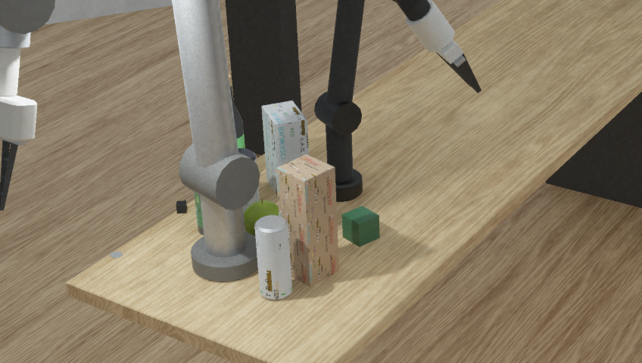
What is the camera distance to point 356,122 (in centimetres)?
220.2

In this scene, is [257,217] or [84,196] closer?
[257,217]

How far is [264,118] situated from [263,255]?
0.408 metres

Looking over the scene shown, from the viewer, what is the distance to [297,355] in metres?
1.844

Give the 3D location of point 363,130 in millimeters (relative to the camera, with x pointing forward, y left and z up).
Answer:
(2526, -89, 106)

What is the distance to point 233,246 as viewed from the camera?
2030 millimetres

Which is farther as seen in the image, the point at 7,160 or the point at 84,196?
the point at 84,196

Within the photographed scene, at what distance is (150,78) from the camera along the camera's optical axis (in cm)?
466.7

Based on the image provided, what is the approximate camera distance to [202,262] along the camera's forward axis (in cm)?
202.9

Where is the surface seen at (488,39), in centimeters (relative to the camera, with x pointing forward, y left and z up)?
(294.2, -40.6, 34.3)

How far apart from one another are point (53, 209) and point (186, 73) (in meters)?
2.004

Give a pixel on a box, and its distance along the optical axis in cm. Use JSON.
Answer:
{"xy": [283, 137], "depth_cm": 221.7}

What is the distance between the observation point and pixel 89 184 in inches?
154.16

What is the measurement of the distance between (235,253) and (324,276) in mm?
154

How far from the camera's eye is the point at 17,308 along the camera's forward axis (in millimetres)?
3291

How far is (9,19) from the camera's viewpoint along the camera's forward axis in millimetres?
1621

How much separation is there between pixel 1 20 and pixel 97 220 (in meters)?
2.131

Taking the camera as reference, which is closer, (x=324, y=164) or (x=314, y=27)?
(x=324, y=164)
